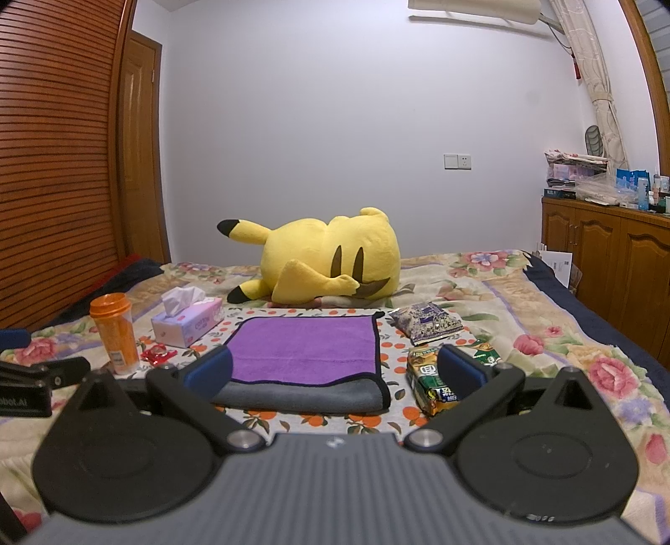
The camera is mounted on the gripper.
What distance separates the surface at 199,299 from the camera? Approximately 65.6cm.
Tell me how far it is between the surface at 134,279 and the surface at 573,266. I get 205.6cm.
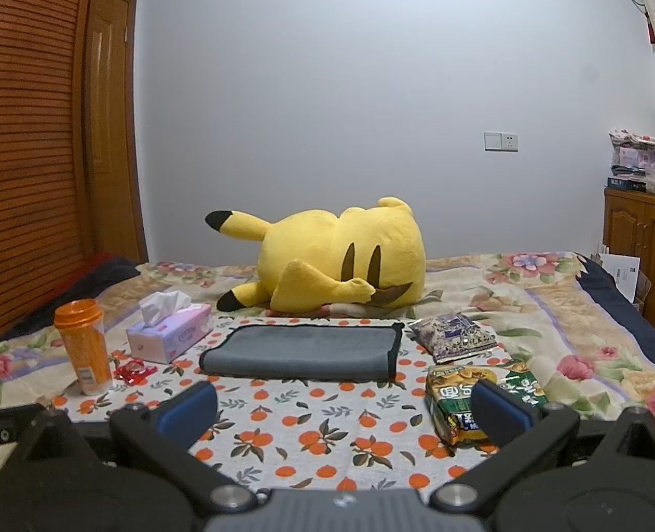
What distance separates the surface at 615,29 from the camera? Approximately 136.0cm.
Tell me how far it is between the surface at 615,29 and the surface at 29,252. I get 275.4cm.
